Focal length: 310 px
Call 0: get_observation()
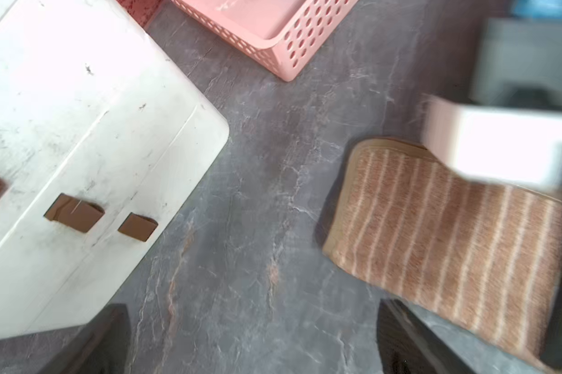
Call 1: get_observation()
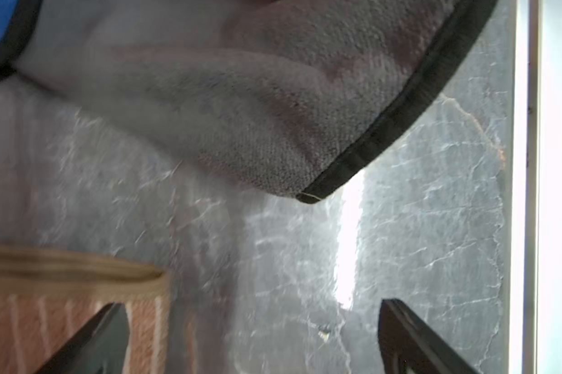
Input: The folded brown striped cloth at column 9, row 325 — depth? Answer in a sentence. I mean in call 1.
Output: The range from the camera to the folded brown striped cloth at column 9, row 325 is 14.2 centimeters.
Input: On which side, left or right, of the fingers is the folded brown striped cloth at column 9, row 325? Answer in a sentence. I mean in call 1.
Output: The lateral correction needed for the folded brown striped cloth at column 9, row 325 is to the left.
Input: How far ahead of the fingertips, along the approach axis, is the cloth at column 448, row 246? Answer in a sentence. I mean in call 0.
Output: Along the tool axis, the cloth at column 448, row 246 sits beyond the tool tip by 12.5 centimeters.
